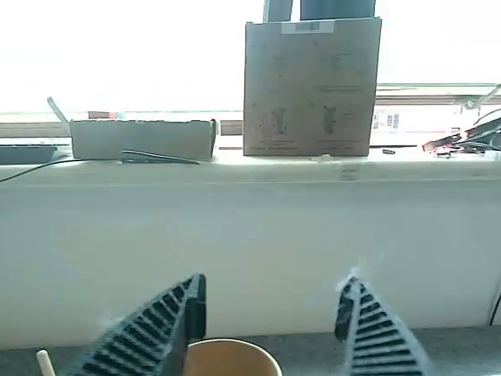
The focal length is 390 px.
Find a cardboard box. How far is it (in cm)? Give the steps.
Location: (312, 85)
Opposite edges: (244, 87), (375, 87)
Span in the image = 375 - 244 = 131 px
Real span ≈ 18.3 cm
Distance from the camera = focal length * real span / span in the image = 390 * 18.3 / 131 = 54.5 cm
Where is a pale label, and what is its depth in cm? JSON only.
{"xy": [306, 28], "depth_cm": 54.2}
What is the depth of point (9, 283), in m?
0.56
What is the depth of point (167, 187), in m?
0.54
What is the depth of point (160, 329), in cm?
10.2
